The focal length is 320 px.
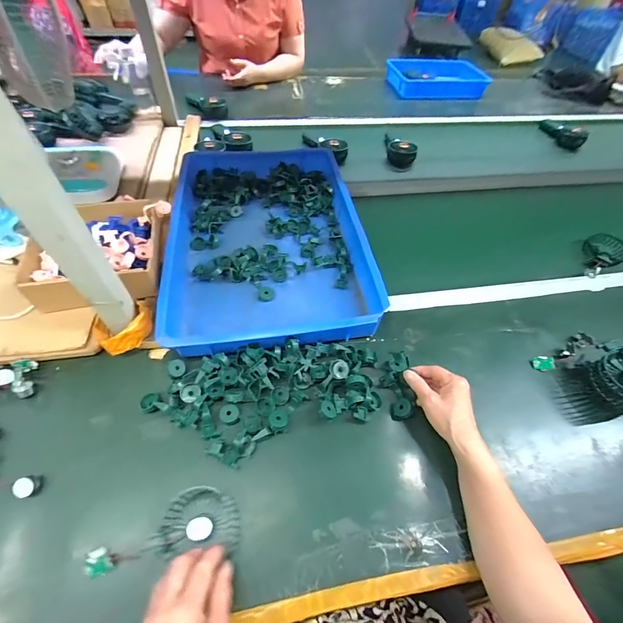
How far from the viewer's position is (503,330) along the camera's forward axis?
23.28 inches

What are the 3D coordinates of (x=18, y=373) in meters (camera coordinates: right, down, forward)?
(-0.450, 0.095, 0.497)

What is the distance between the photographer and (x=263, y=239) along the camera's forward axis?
705 mm

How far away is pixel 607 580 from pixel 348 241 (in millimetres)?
1231

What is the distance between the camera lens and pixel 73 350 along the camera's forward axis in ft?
1.72

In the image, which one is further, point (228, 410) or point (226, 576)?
point (228, 410)

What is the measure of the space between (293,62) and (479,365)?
1.25 metres

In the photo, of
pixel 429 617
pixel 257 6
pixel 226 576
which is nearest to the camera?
pixel 226 576

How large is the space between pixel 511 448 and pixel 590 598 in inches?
41.71

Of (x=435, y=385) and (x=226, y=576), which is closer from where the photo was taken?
(x=226, y=576)

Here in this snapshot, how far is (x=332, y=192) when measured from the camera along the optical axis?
0.76 metres

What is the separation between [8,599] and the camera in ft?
1.49

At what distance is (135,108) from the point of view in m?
0.97

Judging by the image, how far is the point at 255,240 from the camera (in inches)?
27.57

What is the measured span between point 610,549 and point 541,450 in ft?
0.41

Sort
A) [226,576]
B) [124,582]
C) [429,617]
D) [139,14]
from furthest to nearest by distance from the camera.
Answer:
[139,14], [124,582], [429,617], [226,576]

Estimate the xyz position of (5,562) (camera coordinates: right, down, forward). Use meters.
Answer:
(-0.434, 0.357, 0.460)

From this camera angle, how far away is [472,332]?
1.878ft

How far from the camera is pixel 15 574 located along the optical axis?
0.46 m

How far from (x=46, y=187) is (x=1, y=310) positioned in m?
0.39

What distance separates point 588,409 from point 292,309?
513 mm

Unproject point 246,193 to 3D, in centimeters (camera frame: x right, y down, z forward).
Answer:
(-15.2, -27.5, 75.5)

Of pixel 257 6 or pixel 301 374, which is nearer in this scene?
pixel 301 374
